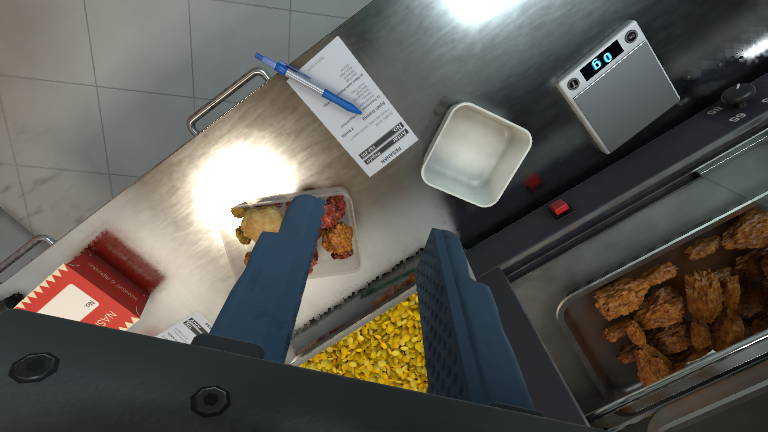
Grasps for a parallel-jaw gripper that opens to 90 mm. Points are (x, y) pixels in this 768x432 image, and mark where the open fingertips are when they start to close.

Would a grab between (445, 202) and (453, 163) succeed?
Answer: Yes

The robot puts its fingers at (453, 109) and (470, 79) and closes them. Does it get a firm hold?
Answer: No

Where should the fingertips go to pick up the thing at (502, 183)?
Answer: [[442, 199], [458, 168]]

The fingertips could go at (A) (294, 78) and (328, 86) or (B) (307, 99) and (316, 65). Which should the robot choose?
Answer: B

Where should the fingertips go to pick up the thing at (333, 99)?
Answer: [[306, 96], [319, 70]]

